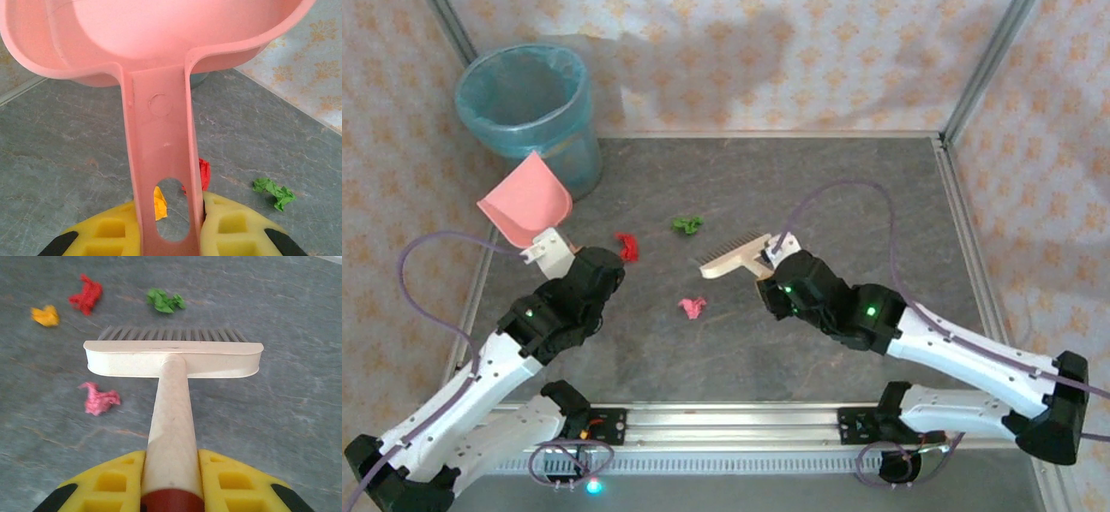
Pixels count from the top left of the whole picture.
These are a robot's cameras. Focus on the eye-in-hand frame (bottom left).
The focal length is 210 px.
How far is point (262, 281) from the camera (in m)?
0.421
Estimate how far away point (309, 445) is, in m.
0.287
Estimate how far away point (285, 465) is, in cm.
27.7
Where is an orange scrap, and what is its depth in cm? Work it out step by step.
Position in the image: (46, 315)
Edges: (32, 318), (58, 314)
Apparent size = √((58 − 32)² + (318 − 314)²) = 26 px
Actual size ≈ 4.5 cm
Distance from the camera = focal length × actual size / apparent size = 210 × 4.5 / 26 = 36.3 cm
